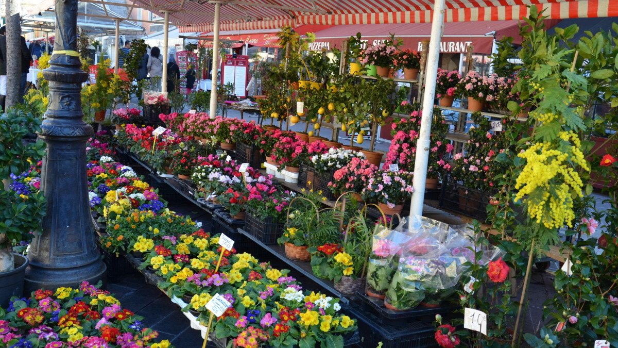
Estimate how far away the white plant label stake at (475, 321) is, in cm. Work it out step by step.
Edges: (465, 307), (486, 335)
Real size ≈ 16.2 cm
Size in pixels = √((486 − 465)² + (335 − 307)²) = 35 px
Focal length ≈ 550 px
Depth = focal length × real size / size in pixels = 550 × 16.2 / 35 = 254.6 cm
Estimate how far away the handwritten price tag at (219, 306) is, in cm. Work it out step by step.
Edges: (223, 296), (209, 311)
Real size ≈ 9.4 cm
Size in pixels = √((223 − 209)² + (311 − 296)²) = 21 px
Depth = focal length × real size / size in pixels = 550 × 9.4 / 21 = 246.2 cm
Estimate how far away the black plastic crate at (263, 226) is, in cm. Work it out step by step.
Edges: (243, 226), (282, 233)
Real size ≈ 28.8 cm
Size in pixels = √((282 − 243)² + (233 − 226)²) = 40 px
Depth = focal length × real size / size in pixels = 550 × 28.8 / 40 = 396.0 cm
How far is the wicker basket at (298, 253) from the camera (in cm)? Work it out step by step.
Edges: (284, 250), (310, 255)
Real size ≈ 17.5 cm
Size in pixels = √((310 − 284)² + (255 − 250)²) = 26 px
Depth = focal length × real size / size in pixels = 550 × 17.5 / 26 = 370.2 cm
